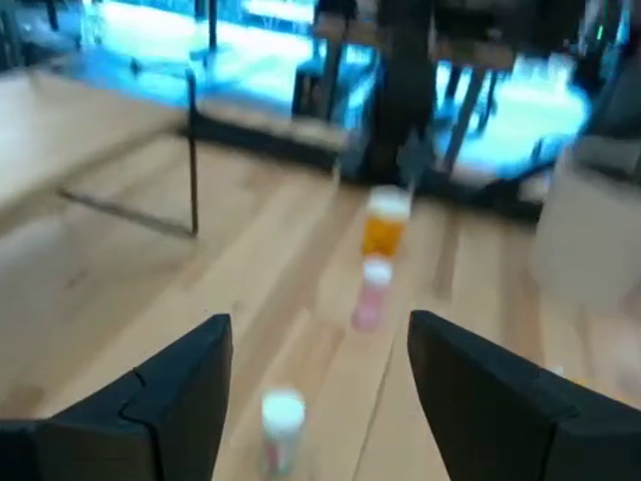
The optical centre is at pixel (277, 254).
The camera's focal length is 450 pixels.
vector from the fingertips to the pink bottle, camera axes (x right, y up, z backward), in metres? [0.077, 0.009, -0.287]
